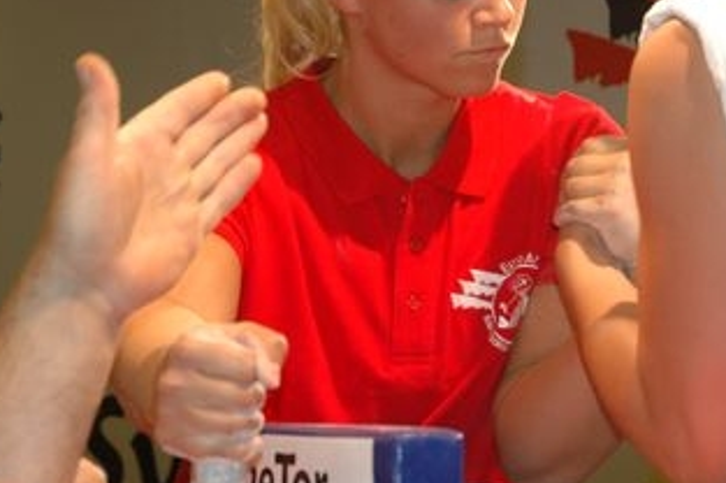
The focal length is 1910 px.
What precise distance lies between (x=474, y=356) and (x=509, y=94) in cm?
33

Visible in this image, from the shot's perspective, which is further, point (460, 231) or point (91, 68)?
point (460, 231)

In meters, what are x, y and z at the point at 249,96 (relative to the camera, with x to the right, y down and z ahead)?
(-0.08, -0.10, 1.34)

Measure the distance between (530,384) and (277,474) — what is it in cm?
52

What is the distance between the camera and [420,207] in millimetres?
1838

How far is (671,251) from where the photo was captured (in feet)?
4.09

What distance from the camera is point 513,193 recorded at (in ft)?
6.15

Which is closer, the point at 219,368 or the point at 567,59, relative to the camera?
the point at 219,368

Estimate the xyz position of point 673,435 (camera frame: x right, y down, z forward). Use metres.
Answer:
(0.21, 0.13, 1.28)

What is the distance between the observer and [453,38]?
180 centimetres

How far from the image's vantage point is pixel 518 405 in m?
1.77

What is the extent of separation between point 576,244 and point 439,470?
394mm

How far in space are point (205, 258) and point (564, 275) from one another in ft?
1.25

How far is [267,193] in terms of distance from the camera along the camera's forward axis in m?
1.81

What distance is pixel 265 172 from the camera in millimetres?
1824

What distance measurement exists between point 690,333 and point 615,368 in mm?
138

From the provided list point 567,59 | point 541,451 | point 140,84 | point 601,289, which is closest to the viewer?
point 601,289

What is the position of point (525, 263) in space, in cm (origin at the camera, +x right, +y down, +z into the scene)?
(16, 2, 184)

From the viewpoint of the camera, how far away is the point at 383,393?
1767 millimetres

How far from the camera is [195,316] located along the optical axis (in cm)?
160

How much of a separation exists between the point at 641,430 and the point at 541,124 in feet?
2.18

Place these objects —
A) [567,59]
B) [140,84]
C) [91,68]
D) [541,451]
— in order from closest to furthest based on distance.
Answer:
[91,68], [541,451], [567,59], [140,84]
